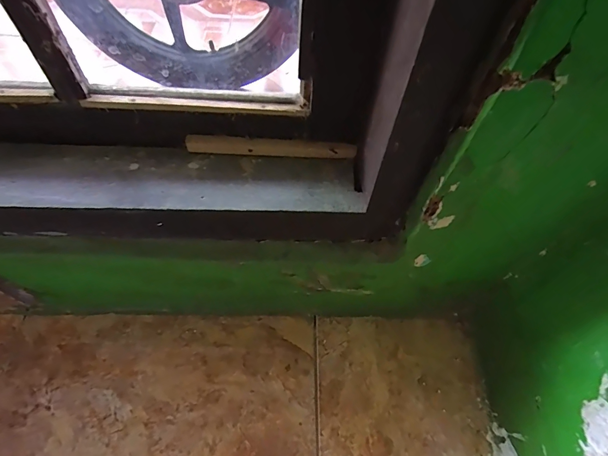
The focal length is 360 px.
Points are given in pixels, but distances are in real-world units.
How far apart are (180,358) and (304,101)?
14.47 inches

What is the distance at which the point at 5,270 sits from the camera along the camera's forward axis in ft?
1.361

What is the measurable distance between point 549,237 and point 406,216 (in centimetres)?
15.3

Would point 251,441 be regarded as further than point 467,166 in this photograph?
Yes

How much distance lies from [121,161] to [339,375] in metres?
0.371

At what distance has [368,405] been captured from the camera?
18.40 inches

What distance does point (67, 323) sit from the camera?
19.97 inches

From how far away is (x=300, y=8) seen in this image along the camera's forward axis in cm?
27.0

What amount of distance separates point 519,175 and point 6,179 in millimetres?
450

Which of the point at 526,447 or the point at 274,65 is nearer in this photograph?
the point at 526,447

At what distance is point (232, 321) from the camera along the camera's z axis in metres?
0.519

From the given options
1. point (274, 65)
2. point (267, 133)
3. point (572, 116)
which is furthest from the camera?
point (274, 65)

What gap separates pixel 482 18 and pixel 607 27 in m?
0.057

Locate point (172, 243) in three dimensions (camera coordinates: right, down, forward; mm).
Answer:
(-138, 17, 382)

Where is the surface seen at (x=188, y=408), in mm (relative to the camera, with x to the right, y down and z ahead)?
(-145, 227, 456)

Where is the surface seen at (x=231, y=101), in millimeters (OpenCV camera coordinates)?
(-68, -119, 343)

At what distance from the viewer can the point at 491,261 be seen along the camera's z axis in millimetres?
411

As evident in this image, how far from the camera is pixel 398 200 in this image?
34.6 centimetres

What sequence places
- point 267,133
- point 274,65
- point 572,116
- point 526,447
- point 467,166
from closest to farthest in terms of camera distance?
1. point 572,116
2. point 467,166
3. point 267,133
4. point 526,447
5. point 274,65

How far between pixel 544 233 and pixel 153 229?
39.1 cm

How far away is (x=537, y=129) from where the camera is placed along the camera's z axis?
22.9 cm

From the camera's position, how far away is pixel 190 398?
462mm

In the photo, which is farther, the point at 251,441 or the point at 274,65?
the point at 274,65
